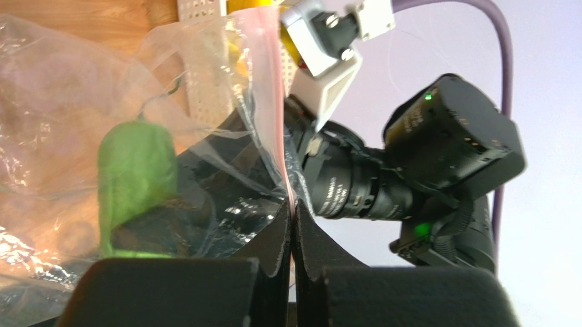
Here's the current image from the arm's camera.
| the surface at (450, 113) depth | 16 cm |
| the surface at (134, 52) depth | 32 cm |
| the surface at (542, 42) depth | 50 cm |
